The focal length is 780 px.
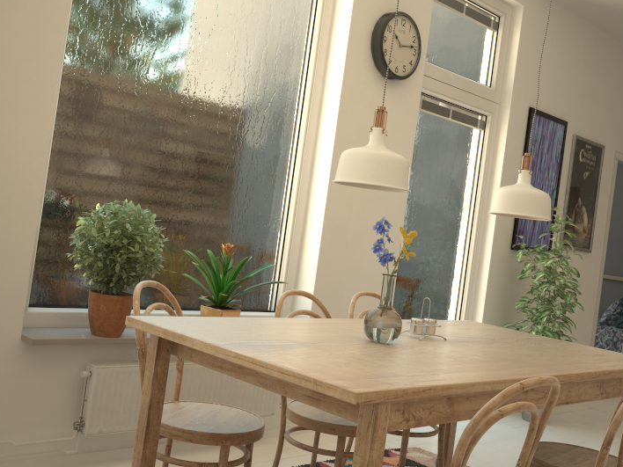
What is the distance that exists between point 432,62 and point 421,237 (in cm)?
108

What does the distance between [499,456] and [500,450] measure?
0.13 meters

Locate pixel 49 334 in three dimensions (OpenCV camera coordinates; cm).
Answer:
(-101, 39, 304)

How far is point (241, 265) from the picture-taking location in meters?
3.54

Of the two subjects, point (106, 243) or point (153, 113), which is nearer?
point (106, 243)

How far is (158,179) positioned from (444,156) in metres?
2.12

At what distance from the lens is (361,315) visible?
338 cm

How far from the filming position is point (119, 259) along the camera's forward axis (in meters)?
3.03

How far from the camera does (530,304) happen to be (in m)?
5.69

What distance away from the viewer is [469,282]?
17.2 ft

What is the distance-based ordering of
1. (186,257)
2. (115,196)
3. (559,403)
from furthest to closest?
(186,257) → (115,196) → (559,403)

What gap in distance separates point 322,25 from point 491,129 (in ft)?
5.49

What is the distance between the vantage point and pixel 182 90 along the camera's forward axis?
11.7ft

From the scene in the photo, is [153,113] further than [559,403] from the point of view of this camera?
Yes

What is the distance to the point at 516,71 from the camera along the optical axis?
5.25m

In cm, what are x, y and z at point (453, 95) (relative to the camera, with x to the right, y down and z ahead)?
(90, -87, 490)

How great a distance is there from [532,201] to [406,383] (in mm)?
1227

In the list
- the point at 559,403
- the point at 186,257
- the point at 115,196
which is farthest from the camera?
the point at 186,257

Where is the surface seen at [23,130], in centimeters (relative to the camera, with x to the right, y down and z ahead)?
(-107, -38, 288)

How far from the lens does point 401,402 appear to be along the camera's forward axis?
1.78 meters

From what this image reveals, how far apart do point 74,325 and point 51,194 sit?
1.82ft

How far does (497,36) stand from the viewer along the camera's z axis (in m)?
5.24

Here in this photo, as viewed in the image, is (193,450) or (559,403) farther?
(193,450)
